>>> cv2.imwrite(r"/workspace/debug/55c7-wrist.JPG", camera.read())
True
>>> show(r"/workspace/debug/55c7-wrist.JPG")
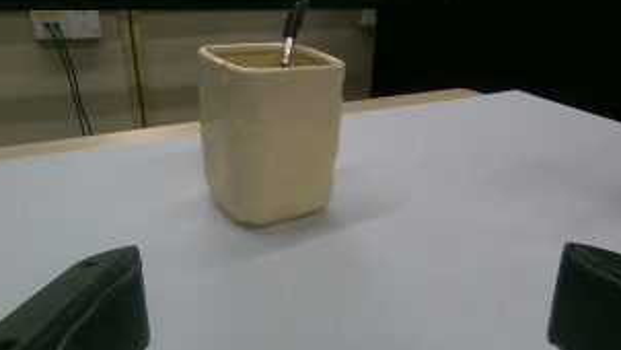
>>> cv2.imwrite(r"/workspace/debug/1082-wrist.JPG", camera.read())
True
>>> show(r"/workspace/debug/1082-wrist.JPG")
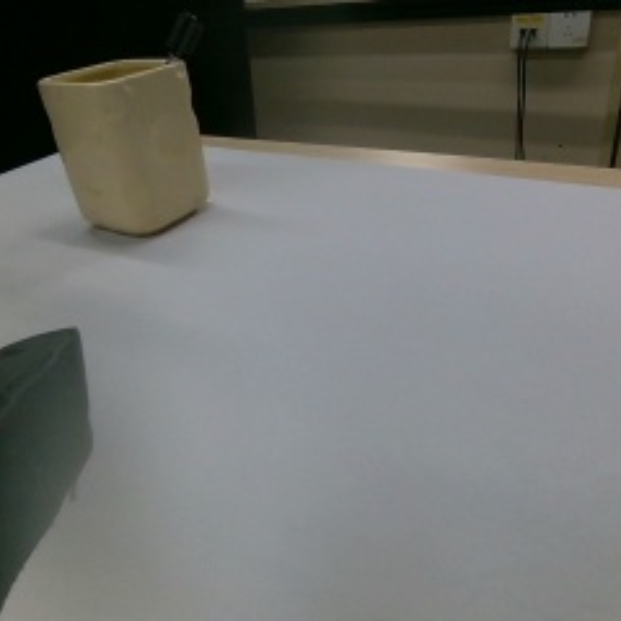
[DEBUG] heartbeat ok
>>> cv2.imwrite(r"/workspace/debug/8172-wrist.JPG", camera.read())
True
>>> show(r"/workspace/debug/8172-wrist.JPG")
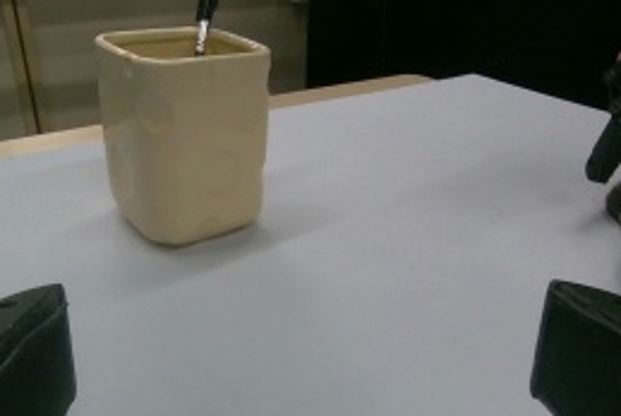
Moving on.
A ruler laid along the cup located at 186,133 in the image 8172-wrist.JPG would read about 13.7 cm.
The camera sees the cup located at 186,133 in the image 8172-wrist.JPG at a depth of 27.2 cm.
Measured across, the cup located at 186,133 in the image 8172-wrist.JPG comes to 9.5 cm.
